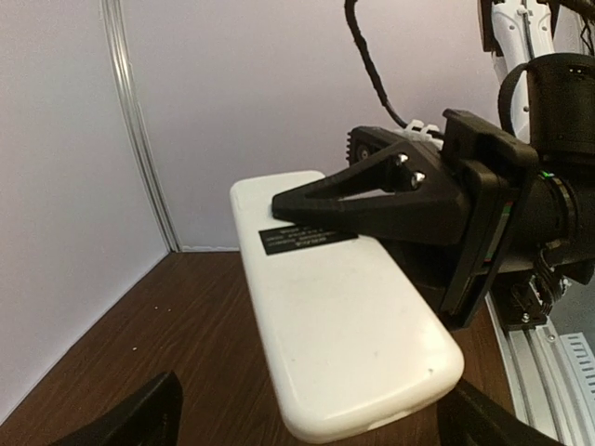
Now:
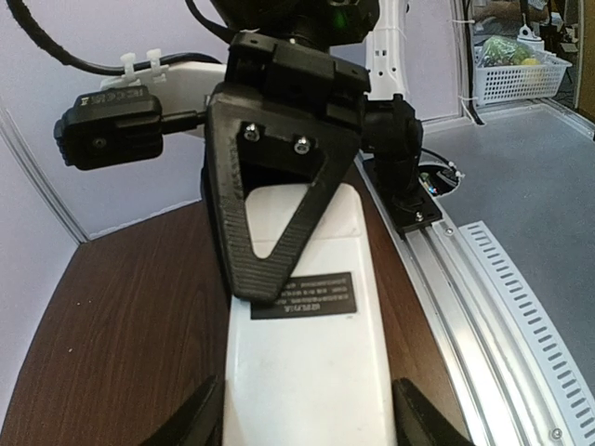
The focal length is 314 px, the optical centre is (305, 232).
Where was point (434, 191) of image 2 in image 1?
[541, 295]
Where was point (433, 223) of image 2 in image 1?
[537, 327]
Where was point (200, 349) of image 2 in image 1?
hidden
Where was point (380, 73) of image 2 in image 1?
hidden
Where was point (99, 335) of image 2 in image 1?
[171, 345]
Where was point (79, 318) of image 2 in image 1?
[153, 321]
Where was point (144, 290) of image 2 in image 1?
[233, 318]
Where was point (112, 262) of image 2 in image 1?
[202, 280]
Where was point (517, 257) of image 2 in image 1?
out of view
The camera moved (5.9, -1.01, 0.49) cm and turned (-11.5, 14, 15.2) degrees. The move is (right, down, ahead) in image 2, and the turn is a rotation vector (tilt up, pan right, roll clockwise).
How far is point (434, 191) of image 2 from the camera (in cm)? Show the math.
In image 1: (541, 295)
Lens distortion: too large to triangulate
Estimated depth ≈ 44.8 cm
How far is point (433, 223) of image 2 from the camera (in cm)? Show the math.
In image 1: (537, 327)
Lens distortion: too large to triangulate
Estimated depth ≈ 40.2 cm
